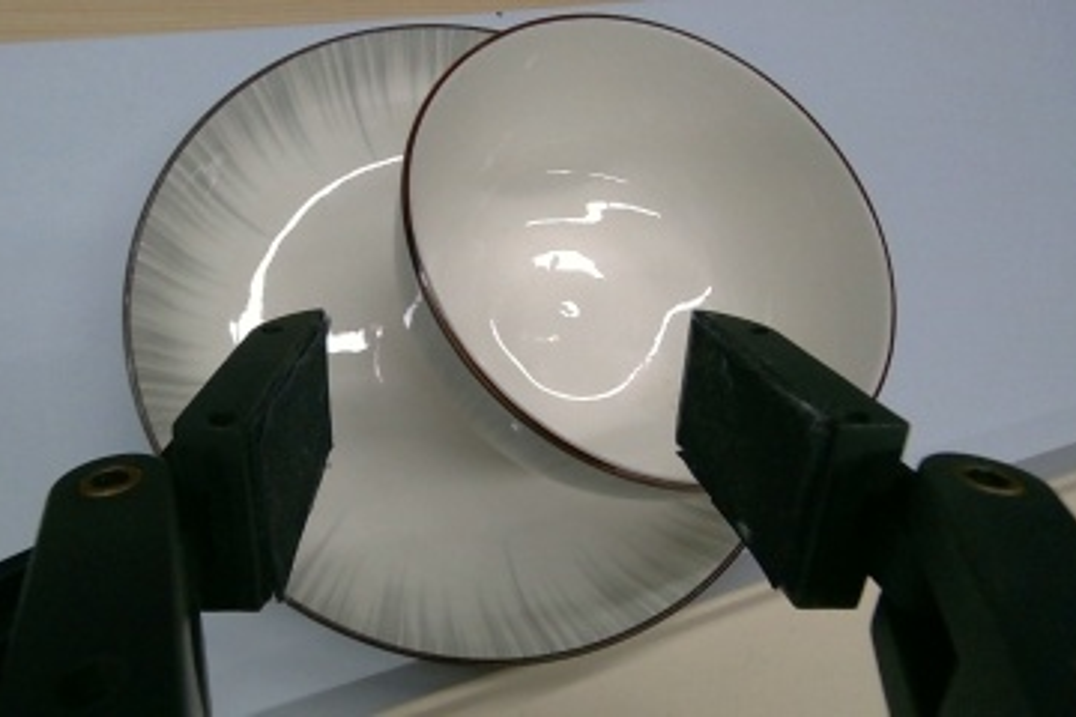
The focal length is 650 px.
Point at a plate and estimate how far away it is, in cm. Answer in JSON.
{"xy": [470, 560], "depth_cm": 17.1}
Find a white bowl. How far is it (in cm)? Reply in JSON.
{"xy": [632, 189], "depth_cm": 18.1}
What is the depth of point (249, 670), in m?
0.160
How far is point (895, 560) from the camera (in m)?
0.072
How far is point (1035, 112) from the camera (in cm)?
29.2
